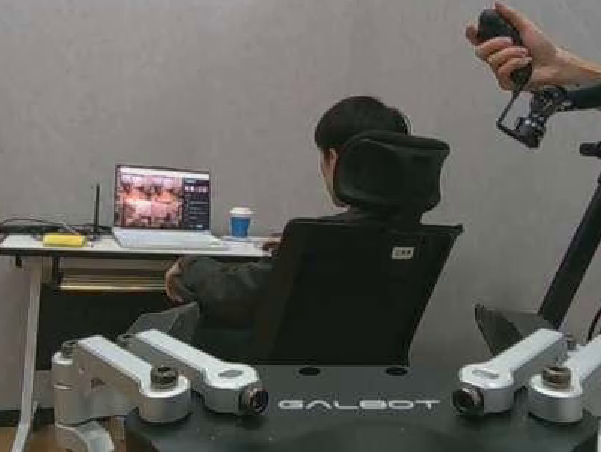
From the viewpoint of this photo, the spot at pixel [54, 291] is 1.97 m away.
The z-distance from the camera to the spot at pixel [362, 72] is 2.40 m.
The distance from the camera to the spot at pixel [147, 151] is 2.28 m.
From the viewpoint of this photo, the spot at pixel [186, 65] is 2.29 m away.
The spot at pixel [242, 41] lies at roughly 2.35 m from the camera.
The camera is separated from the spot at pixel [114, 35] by 2.18 m.
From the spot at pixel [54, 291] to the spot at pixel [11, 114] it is 0.67 m.
